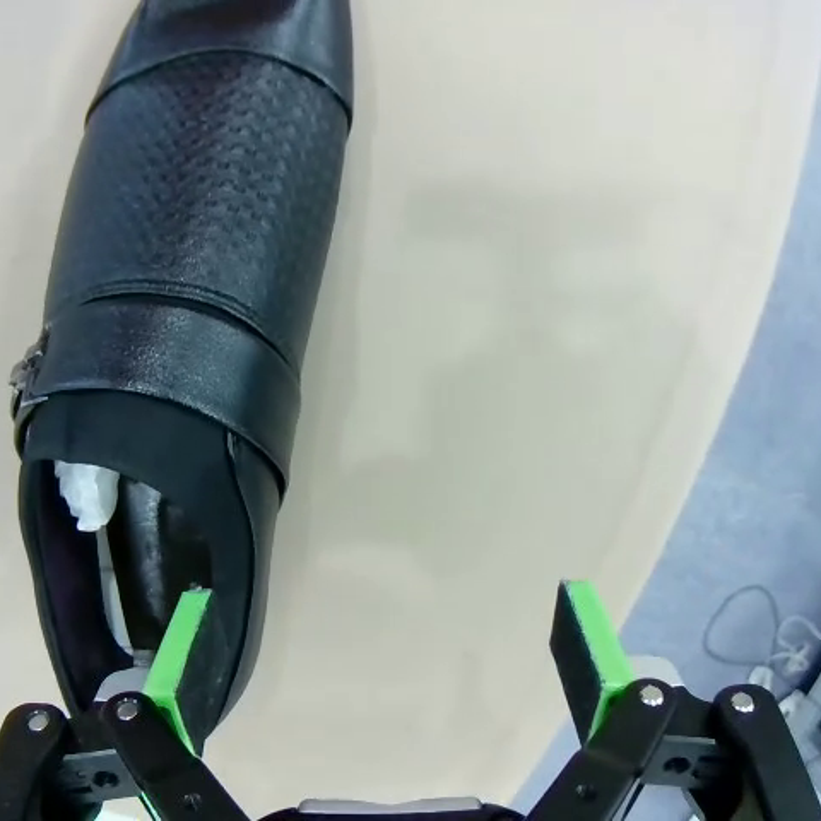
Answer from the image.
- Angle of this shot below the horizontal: 72°
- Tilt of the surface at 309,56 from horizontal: 32°
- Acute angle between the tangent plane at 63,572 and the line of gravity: 17°
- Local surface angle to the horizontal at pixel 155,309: 44°
